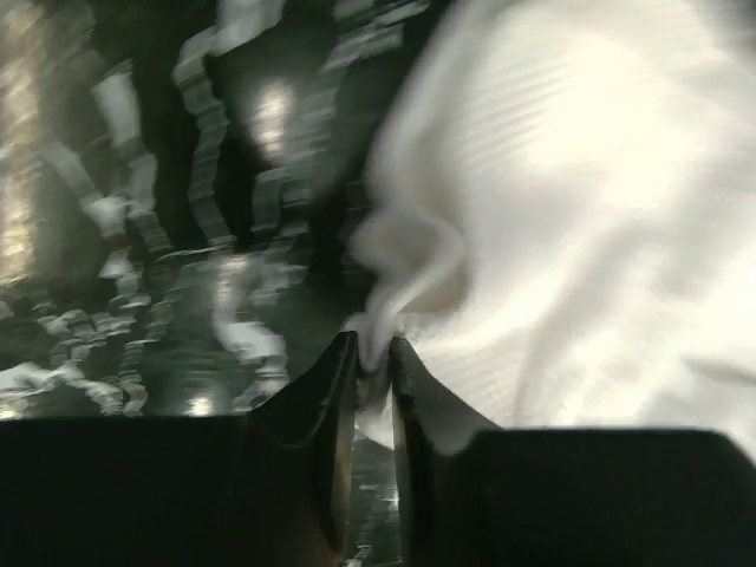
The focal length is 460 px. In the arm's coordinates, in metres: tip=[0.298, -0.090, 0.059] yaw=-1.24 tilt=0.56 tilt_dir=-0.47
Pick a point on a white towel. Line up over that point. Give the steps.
White towel: pixel (558, 239)
Where the gripper would land: (373, 347)
Offset right in the image ≈ 0.064 m
Offset up in the image ≈ 0.031 m
Image right, in the arm's axes = (cos(yaw), sin(yaw)) = (cos(-1.24), sin(-1.24)) = (0.325, -0.946)
Image up, in the arm's axes = (-sin(yaw), cos(yaw)) = (0.946, 0.325)
Move = offset right × image right + offset up × image up = 0.064 × (0.325, -0.946) + 0.031 × (0.946, 0.325) = (0.050, -0.050) m
Target = tip + move = (0.298, -0.090) + (0.050, -0.050) = (0.348, -0.140) m
Distance to move = √(0.050² + (-0.050)²) = 0.071 m
Lined up before moving (within 0.02 m)? 0.071 ≥ 0.02, so no
